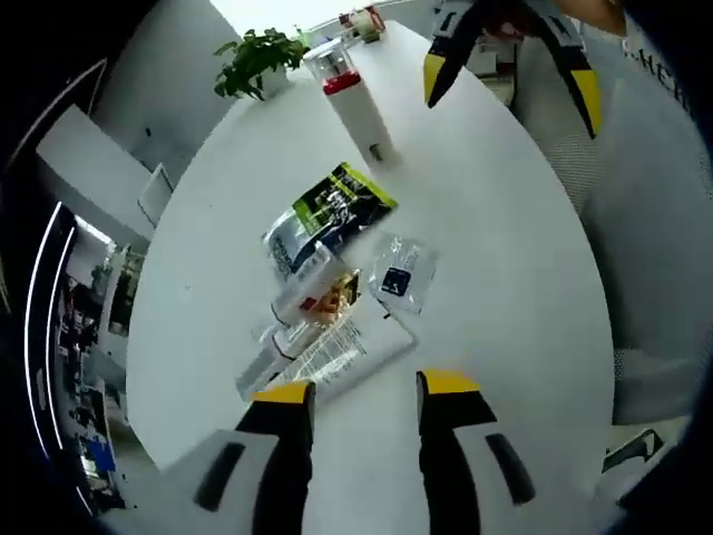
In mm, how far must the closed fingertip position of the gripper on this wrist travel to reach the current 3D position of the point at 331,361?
68

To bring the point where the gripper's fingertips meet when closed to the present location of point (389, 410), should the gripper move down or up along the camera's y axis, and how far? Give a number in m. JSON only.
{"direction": "down", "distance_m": 0.067}

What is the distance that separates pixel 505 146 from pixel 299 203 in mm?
277

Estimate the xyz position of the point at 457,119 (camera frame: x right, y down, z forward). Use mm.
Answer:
(133, -206, 264)

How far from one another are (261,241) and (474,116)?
35.3cm

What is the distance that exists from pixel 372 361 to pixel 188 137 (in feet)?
10.855

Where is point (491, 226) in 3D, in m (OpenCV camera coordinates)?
(0.120, -0.037, 0.193)

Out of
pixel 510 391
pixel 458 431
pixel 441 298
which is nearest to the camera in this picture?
pixel 458 431

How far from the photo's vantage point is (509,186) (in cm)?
19.9

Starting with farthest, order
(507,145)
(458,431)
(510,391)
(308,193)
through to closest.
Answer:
(308,193) → (507,145) → (510,391) → (458,431)

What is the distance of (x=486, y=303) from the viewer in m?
0.171

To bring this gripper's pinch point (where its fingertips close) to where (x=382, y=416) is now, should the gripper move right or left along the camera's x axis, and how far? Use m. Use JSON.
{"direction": "right", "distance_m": 0.020}

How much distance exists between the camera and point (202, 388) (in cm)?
25.9

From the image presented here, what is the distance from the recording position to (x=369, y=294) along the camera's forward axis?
20.6 cm

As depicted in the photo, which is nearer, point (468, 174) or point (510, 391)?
point (510, 391)

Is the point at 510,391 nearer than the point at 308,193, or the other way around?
the point at 510,391

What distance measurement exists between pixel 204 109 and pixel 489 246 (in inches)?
119.21

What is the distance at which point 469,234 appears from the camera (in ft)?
0.654

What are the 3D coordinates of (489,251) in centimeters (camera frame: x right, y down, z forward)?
(11.2, -1.4, 18.6)

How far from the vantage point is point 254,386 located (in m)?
0.194

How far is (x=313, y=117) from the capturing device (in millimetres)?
427

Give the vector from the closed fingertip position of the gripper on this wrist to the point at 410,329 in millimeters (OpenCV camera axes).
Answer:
(43, 1, 65)

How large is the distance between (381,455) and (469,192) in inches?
10.24

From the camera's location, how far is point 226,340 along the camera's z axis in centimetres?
27.0

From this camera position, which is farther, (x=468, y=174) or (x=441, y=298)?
(x=468, y=174)

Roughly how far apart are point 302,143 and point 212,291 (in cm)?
30.6

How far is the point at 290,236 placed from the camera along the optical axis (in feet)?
0.929
